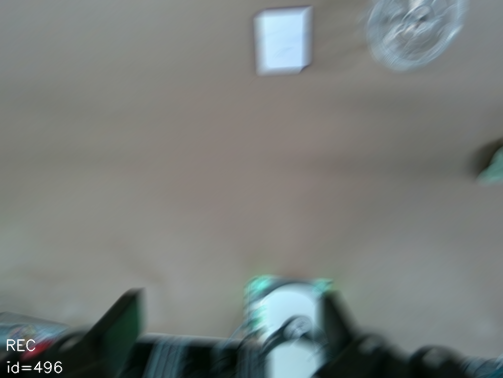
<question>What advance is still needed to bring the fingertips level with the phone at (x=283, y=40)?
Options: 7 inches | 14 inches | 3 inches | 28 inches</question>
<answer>14 inches</answer>
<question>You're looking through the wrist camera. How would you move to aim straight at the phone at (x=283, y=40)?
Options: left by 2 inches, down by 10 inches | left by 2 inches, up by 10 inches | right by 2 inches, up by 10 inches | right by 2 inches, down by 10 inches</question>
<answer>right by 2 inches, up by 10 inches</answer>
